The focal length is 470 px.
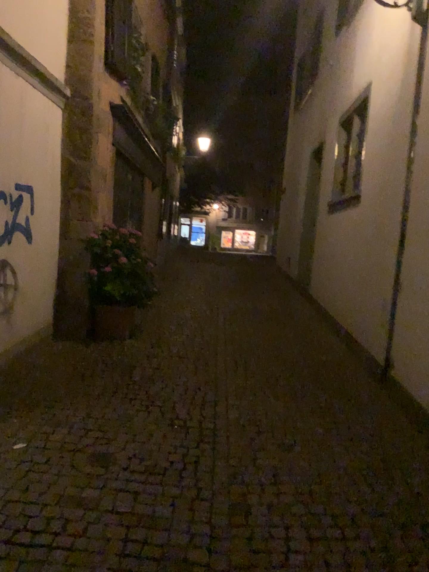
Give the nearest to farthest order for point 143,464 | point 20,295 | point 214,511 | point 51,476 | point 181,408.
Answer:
point 214,511
point 51,476
point 143,464
point 181,408
point 20,295

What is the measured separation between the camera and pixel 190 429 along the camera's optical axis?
351 centimetres

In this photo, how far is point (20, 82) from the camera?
393 cm

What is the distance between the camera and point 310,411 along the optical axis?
390 cm

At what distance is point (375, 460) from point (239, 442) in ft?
3.00

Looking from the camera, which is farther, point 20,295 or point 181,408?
point 20,295

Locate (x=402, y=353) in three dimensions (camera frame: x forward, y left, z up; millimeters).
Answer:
(4098, -1629, -634)

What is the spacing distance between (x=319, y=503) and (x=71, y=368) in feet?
8.57

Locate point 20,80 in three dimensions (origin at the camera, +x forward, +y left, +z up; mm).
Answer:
(3918, 1599, 1647)

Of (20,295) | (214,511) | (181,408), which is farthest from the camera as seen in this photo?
(20,295)

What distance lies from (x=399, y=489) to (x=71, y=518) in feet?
6.14

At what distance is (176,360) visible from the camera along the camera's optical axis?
16.3 ft

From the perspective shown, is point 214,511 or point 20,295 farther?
point 20,295

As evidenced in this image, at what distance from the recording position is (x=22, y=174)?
420 cm

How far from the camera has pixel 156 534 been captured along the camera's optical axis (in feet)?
7.68

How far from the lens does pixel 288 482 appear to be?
2848mm

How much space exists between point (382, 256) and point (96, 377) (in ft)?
9.76

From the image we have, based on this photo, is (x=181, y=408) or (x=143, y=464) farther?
(x=181, y=408)

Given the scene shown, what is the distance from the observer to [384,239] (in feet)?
15.4

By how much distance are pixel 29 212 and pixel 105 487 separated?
2697 mm

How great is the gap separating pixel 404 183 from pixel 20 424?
3.72 meters

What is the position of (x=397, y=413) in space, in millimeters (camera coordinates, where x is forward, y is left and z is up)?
(3891, -1510, -1097)

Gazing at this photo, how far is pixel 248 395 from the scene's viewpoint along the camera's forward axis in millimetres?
4207
